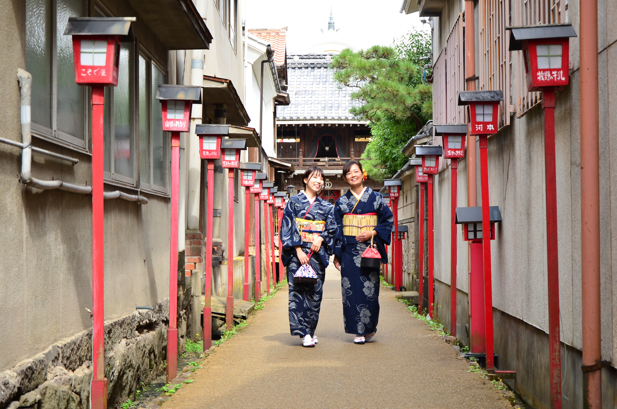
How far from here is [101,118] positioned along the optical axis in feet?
14.4

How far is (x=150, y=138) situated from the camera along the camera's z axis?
7.71 metres

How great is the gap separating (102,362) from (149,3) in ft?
12.6

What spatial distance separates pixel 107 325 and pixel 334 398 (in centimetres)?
207

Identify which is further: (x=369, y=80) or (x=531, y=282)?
(x=369, y=80)

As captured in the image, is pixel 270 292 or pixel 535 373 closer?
pixel 535 373

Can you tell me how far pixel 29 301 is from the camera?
4.03 meters

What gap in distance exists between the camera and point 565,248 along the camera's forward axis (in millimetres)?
4781

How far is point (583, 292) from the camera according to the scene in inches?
161

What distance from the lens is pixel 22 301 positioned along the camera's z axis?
391 cm

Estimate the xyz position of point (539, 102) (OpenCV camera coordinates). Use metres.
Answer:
(1.97, -0.87, 5.39)

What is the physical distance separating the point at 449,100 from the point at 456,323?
409 centimetres

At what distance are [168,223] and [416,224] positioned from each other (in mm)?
9914

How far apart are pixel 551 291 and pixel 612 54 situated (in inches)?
63.7

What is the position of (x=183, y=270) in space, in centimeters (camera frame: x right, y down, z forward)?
(-173, 91, 874)

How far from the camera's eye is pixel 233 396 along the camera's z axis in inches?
216

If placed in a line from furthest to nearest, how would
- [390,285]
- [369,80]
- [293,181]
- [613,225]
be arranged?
[293,181] → [390,285] → [369,80] → [613,225]

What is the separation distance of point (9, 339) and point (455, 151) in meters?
6.10

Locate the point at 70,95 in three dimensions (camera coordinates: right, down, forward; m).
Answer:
(-1.91, -0.87, 5.05)

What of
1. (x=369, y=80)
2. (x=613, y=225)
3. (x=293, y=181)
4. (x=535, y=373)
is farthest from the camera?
(x=293, y=181)

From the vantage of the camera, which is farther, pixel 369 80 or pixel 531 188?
pixel 369 80

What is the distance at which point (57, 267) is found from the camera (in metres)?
4.52

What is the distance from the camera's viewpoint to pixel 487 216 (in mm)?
6461
